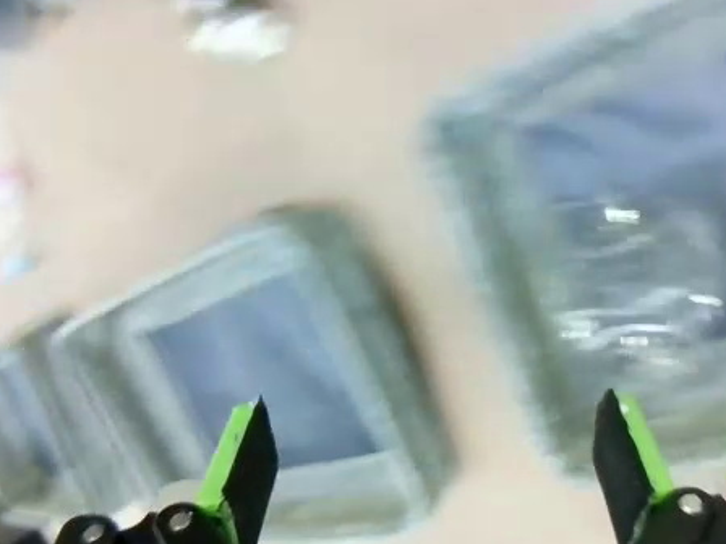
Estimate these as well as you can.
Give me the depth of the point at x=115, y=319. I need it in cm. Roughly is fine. about 51 centimeters
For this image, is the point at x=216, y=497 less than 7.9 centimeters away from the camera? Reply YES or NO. NO
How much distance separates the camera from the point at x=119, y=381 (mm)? about 512 millimeters
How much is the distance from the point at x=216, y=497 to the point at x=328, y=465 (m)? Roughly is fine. about 0.38 meters
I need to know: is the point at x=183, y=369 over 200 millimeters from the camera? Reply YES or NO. YES
